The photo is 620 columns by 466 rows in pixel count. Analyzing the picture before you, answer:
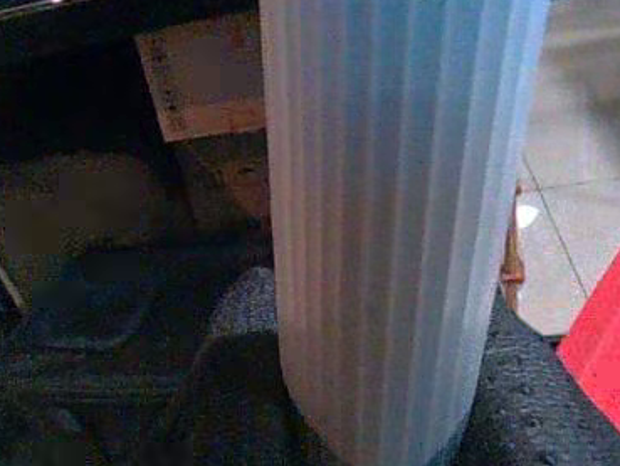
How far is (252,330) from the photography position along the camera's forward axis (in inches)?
2.99

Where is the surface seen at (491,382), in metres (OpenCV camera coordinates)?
(0.017, 0.014, 0.066)

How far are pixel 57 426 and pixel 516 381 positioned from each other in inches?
37.11

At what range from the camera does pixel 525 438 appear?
0.062m

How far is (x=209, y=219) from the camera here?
116.8cm

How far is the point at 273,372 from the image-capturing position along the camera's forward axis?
73 mm

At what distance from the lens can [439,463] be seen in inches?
2.61

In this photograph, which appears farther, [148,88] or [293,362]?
[148,88]

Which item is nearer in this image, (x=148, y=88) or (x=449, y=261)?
(x=449, y=261)

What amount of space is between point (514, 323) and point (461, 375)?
0.019m

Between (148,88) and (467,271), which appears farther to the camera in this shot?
(148,88)

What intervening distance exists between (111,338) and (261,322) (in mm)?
930

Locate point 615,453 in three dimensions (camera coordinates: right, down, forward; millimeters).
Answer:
(29, 21, 64)

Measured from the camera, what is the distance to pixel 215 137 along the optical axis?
107.2cm

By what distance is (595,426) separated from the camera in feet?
0.219

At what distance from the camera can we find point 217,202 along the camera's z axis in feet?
3.772

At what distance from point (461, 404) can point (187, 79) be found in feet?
3.176

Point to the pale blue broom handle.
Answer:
(402, 153)
